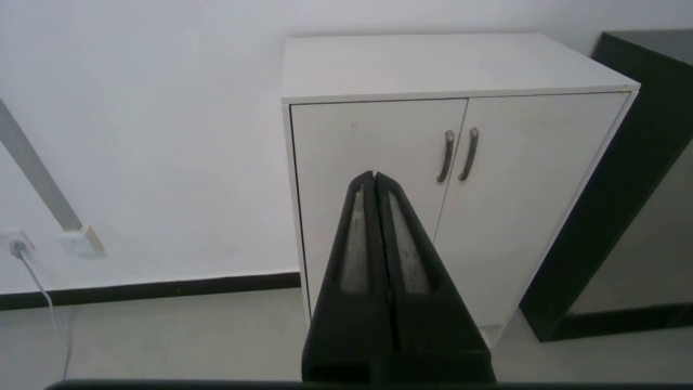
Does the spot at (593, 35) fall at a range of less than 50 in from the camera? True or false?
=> true
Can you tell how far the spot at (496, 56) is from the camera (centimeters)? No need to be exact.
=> about 58 cm
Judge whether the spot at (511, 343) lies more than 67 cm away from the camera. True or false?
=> true
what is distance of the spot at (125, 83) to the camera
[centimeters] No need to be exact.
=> about 68 cm
